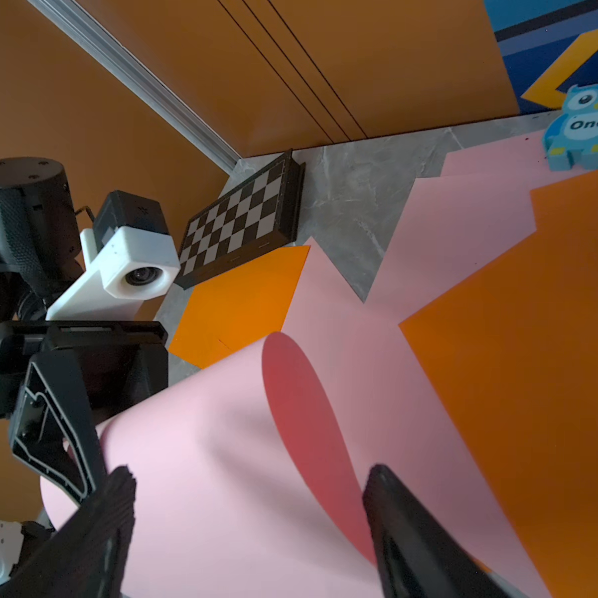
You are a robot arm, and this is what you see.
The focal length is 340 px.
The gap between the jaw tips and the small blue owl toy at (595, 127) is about 37 cm.
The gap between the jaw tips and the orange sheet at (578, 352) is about 27 cm.
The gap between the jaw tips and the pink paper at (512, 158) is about 38 cm.
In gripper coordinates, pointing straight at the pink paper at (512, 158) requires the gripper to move up.
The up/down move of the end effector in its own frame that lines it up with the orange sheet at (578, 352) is 5 cm down.
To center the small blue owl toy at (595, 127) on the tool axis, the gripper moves 27 cm to the right and 8 cm up.
